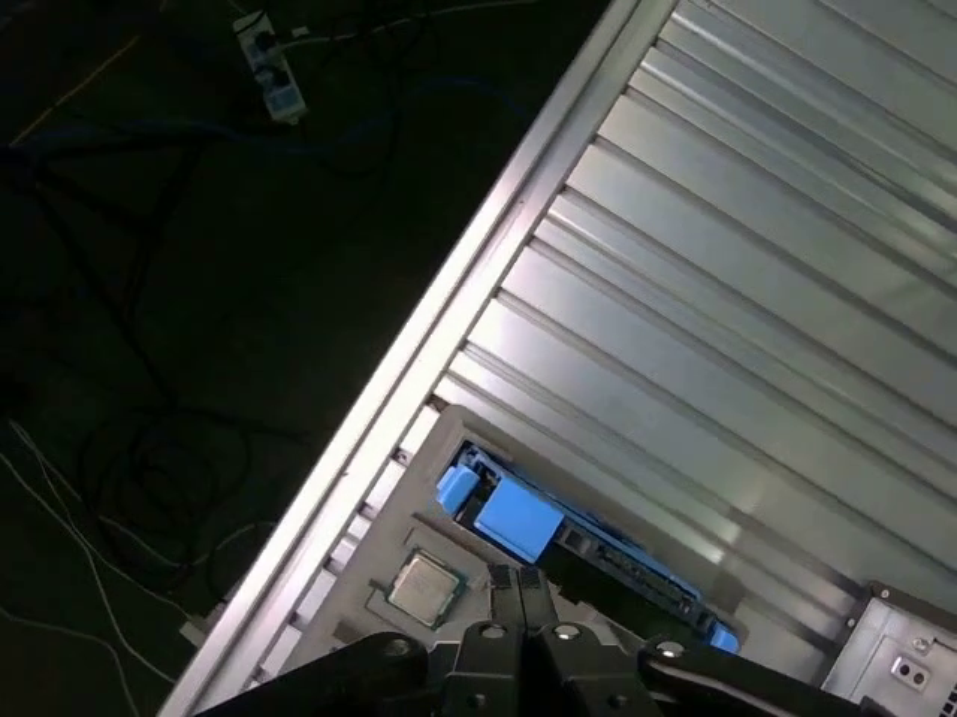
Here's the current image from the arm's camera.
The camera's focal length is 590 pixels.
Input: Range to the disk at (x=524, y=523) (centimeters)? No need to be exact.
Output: Somewhere near 21 centimeters.
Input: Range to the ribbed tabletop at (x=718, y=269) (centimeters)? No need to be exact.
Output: Somewhere near 38 centimeters.
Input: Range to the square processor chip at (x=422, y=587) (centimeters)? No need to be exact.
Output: Somewhere near 34 centimeters.
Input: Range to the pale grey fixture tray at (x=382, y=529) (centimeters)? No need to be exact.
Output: Somewhere near 36 centimeters.
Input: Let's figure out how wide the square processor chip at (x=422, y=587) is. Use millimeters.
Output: 36 millimeters or so.
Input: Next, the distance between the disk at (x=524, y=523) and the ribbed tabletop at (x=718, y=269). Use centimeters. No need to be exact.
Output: Around 25 centimeters.
